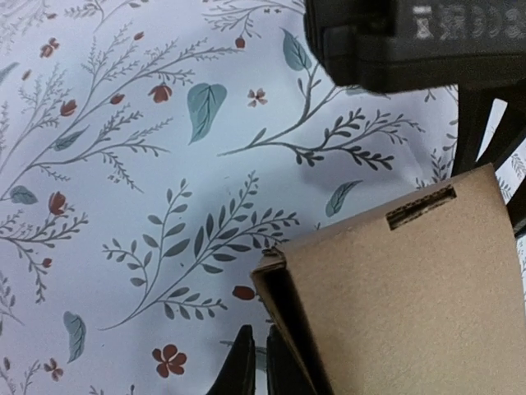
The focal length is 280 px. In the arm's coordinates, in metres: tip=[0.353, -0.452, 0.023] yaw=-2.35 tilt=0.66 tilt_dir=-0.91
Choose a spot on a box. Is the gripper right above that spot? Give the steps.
Box: at (399, 299)
Spot straight below the gripper: (256, 324)
Offset right in the picture ≈ 0.035 m
Offset up in the picture ≈ 0.017 m
Picture right, in the arm's axes = (cos(yaw), sin(yaw)) = (cos(-2.35), sin(-2.35)) = (-0.703, -0.711)
Picture up, in the arm's axes = (-sin(yaw), cos(yaw)) = (0.711, -0.703)
Move = offset right × picture right + offset up × picture up = 0.035 × (-0.703, -0.711) + 0.017 × (0.711, -0.703) = (-0.013, -0.037) m
Target = tip + move = (0.353, -0.452) + (-0.013, -0.037) = (0.340, -0.489) m
Distance to move = √((-0.013)² + (-0.037)²) = 0.039 m
Lined up (within 0.02 m)? 0.039 ≥ 0.02, so no
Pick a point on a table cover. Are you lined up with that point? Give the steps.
Table cover: at (179, 137)
Spot straight below the gripper: (256, 324)
Offset right in the picture ≈ -0.038 m
Offset up in the picture ≈ 0.084 m
Picture right, in the arm's axes = (cos(yaw), sin(yaw)) = (cos(-2.35), sin(-2.35)) = (-0.703, -0.711)
Picture up, in the arm's axes = (-sin(yaw), cos(yaw)) = (0.711, -0.703)
Move = offset right × picture right + offset up × picture up = -0.038 × (-0.703, -0.711) + 0.084 × (0.711, -0.703) = (0.086, -0.032) m
Target = tip + move = (0.353, -0.452) + (0.086, -0.032) = (0.439, -0.484) m
Distance to move = √(0.086² + (-0.032)²) = 0.092 m
Lined up (within 0.02 m)? 0.092 ≥ 0.02, so no
